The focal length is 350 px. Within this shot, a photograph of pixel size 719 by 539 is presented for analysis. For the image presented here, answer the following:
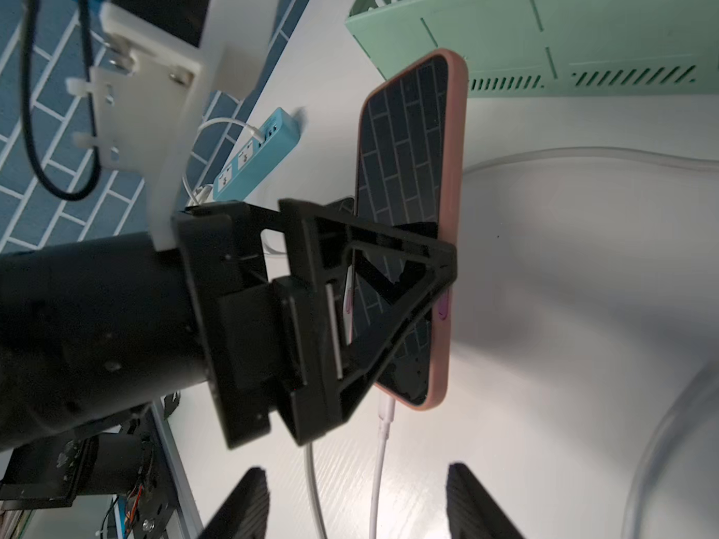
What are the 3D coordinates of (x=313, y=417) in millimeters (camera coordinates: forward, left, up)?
(99, 13, -40)

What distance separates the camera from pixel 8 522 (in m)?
0.612

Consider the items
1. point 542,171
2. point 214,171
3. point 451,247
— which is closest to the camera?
point 451,247

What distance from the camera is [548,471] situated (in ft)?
0.579

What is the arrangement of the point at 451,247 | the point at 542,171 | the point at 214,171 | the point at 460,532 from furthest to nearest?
the point at 214,171
the point at 542,171
the point at 451,247
the point at 460,532

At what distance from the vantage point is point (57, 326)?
87mm

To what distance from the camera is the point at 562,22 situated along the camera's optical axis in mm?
206

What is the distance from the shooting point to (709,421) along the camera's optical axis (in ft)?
0.489

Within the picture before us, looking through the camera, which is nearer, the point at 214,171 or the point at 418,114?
the point at 418,114

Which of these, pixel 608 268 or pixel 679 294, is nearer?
pixel 679 294

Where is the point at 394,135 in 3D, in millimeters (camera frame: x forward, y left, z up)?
(190, -19, 66)

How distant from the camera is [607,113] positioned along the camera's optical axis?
0.751 ft

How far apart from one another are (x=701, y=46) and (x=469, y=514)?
0.237m

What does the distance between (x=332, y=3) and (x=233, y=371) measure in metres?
0.648

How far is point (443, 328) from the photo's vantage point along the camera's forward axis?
15.9cm

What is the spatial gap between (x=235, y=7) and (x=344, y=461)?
25.4 centimetres

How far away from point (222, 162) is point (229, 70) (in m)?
0.603

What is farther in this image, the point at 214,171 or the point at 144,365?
the point at 214,171

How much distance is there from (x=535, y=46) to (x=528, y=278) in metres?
0.138

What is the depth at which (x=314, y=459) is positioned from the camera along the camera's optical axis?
271 millimetres

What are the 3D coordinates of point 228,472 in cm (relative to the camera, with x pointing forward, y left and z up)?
(32.9, 12.7, -18.4)

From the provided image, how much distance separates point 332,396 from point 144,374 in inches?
2.18

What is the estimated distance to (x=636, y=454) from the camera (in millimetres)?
159
